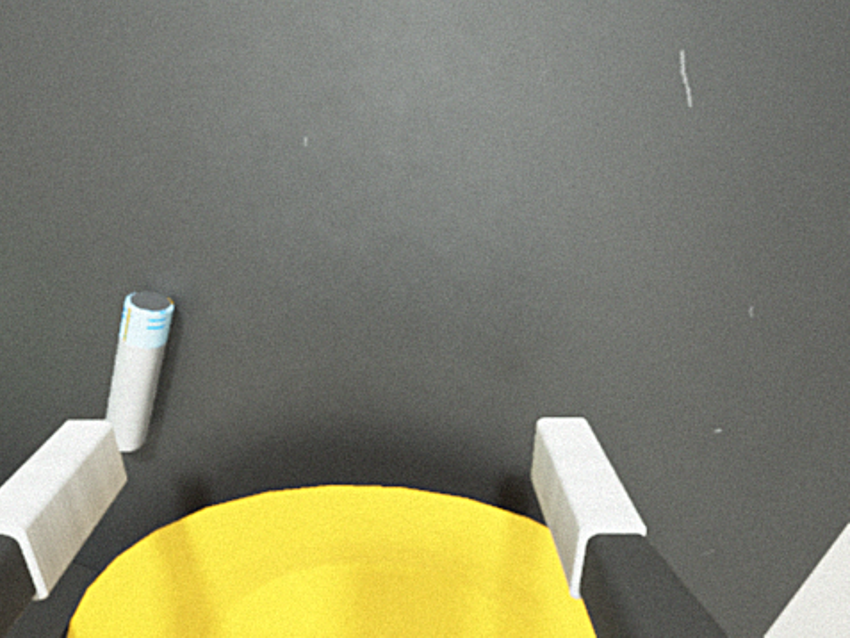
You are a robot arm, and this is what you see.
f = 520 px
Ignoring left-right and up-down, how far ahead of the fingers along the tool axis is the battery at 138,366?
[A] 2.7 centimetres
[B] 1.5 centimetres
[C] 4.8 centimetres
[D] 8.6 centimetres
A
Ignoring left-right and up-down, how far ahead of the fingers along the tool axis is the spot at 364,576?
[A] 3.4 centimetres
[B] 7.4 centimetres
A
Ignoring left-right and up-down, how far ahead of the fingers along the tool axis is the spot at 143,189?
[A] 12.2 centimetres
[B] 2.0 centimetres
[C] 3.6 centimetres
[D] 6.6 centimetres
C
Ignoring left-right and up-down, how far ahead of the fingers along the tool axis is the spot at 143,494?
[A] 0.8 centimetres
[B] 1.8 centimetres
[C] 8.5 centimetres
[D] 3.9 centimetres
D
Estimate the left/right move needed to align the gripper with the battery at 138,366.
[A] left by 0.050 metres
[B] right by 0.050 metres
A
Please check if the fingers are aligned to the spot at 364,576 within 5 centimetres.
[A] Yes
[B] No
B
